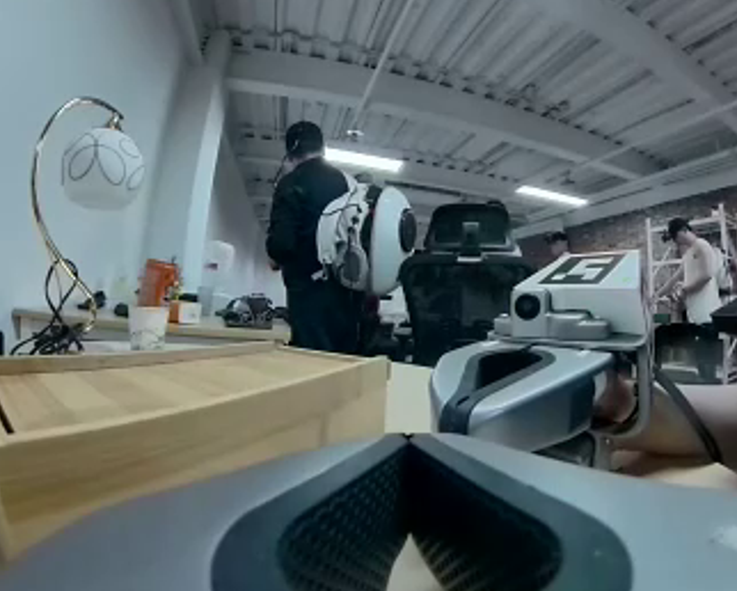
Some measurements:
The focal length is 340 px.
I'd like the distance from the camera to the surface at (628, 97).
2335 mm

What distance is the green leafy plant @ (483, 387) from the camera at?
not in view

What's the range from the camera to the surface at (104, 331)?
990 mm

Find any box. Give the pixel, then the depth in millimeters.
(177, 427), 113 mm

